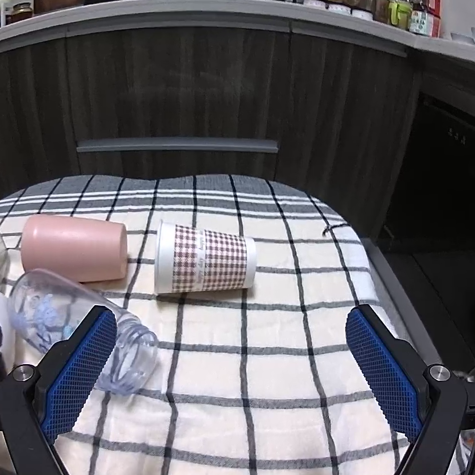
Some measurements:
### After a vertical flip of this frame, where would the pink cup at [77, 247] appear: left or right?
left

### If a sideways scanning beam hits the paper cup at [207, 258] after the pink cup at [77, 247], is it travelling toward the right or left?
right

